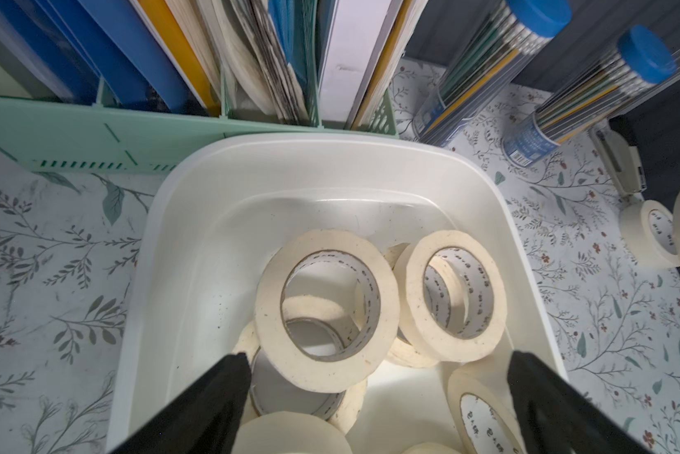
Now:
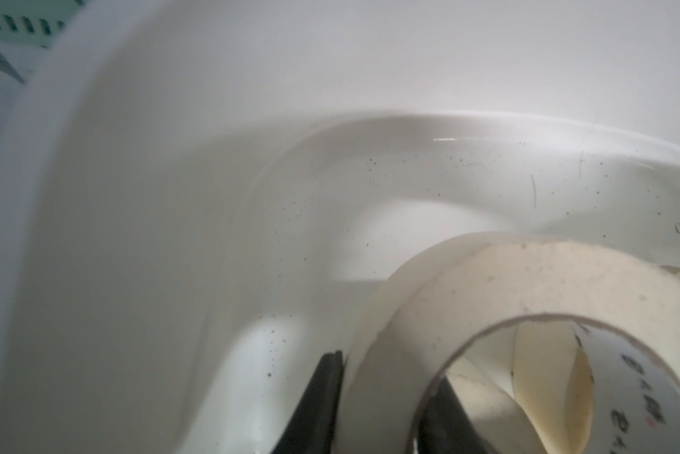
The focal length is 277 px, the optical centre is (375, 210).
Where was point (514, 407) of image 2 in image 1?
[340, 307]
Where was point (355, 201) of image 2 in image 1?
[266, 234]
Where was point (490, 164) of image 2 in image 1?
[333, 211]
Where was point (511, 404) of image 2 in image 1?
[338, 306]
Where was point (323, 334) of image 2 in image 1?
[251, 301]
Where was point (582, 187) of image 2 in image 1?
[380, 218]
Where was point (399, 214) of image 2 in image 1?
[289, 238]
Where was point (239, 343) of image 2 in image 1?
[204, 310]
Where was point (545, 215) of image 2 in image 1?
[364, 232]
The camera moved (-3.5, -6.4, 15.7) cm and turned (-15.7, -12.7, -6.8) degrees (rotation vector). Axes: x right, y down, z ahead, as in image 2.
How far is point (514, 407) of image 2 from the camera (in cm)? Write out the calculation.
In image 1: (340, 307)
Lens distortion: small, but non-square pixels can throw off triangulation
Estimated depth ≈ 11.0 cm
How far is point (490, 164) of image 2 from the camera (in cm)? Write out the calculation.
In image 1: (333, 211)
Lens distortion: small
Corrected for the turn = (333, 211) rotated by (15.7, 12.7, 6.8) degrees = (399, 132)
Parallax in x = 399 - 490 = -91 px
Pixels from centre = 399 - 375 = 24 px
Depth = (focal length * move right - pixels from centre * move ahead) / parallax = (277 * (-3.5) - 24 * 15.7) / (-91) = (-969.5 - 376.8) / (-91) = -1346.3 / (-91) = 14.8 cm
